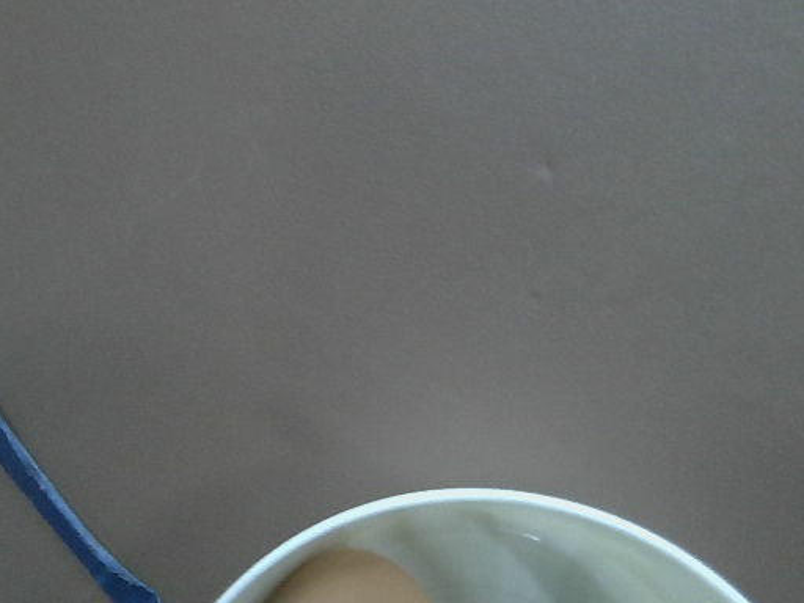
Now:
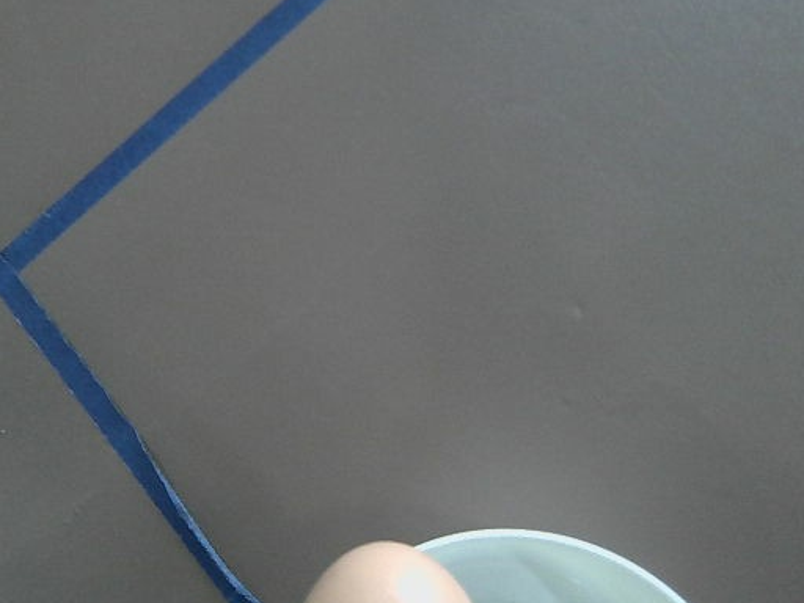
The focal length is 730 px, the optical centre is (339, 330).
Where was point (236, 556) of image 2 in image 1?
[105, 523]
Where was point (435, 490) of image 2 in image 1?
[364, 422]
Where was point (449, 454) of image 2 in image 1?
[381, 373]
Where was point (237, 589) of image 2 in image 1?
[109, 566]
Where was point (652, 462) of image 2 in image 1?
[651, 368]
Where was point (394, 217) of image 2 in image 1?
[295, 59]
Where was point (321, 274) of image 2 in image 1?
[200, 141]
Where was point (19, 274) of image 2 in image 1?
out of view
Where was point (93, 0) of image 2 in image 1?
out of view
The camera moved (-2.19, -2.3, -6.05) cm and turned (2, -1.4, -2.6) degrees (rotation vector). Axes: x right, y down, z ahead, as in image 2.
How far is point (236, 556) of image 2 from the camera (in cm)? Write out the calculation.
In image 1: (105, 523)
Lens distortion: small
Without the rotation = (105, 523) rotated by (-2, 1.4, 2.6) degrees = (113, 538)
Shift in x = 113 − 236 = -123 px
Pixels from centre = 113 − 339 = -226 px
Depth = (focal length × move right − pixels from centre × move ahead) ÷ shift = (730 × (-2.19) − (-226) × (-6.05)) ÷ (-123) = (-1598.7 − 1367.3) ÷ (-123) = -2966 ÷ (-123) = 24.1 cm
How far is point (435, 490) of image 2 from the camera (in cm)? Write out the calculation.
In image 1: (364, 422)
Lens distortion: small
Without the rotation = (364, 422) rotated by (-2, 1.4, 2.6) degrees = (377, 450)
Shift in x = 377 − 435 = -58 px
Pixels from centre = 377 − 339 = 38 px
Depth = (focal length × move right − pixels from centre × move ahead) ÷ shift = (730 × (-2.19) − 38 × (-6.05)) ÷ (-58) = (-1598.7 − (-229.9)) ÷ (-58) = -1368.8 ÷ (-58) = 23.6 cm
